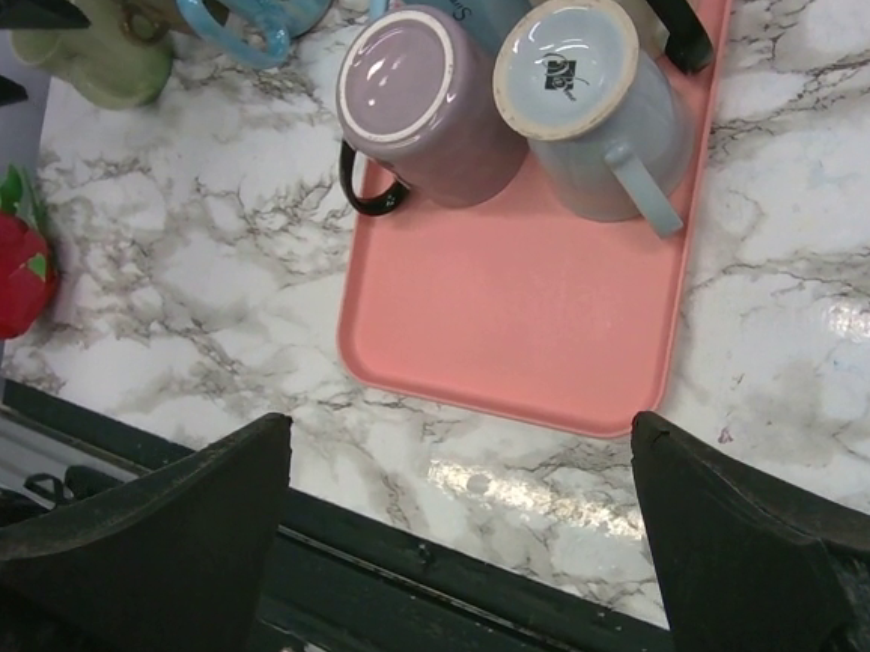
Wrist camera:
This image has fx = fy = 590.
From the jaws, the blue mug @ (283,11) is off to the left as seen in the photo.
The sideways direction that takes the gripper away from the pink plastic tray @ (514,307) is left.
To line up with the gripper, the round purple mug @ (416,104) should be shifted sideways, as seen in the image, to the right.
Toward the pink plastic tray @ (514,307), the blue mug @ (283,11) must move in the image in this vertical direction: down.
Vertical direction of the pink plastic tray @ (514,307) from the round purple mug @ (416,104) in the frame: down
